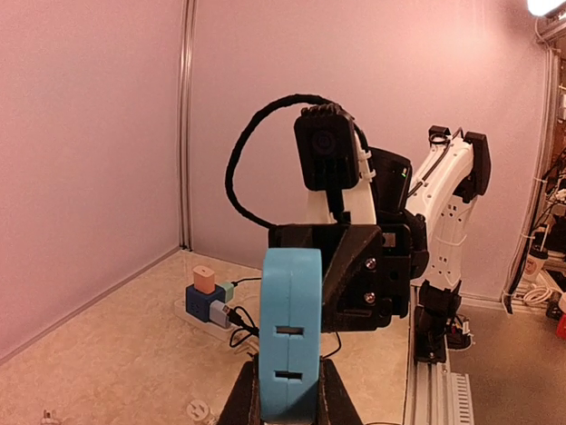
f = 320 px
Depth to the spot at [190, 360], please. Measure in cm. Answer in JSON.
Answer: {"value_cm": 54.2}
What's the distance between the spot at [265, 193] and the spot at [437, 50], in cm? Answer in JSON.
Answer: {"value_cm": 61.4}
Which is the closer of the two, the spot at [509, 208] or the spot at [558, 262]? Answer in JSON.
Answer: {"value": "spot at [509, 208]"}
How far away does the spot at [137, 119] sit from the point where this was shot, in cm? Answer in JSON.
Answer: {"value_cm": 76.9}
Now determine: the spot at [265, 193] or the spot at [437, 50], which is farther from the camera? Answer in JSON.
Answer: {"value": "spot at [265, 193]"}
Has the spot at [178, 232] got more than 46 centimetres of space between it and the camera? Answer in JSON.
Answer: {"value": true}
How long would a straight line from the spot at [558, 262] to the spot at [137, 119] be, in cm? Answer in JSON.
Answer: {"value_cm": 156.2}
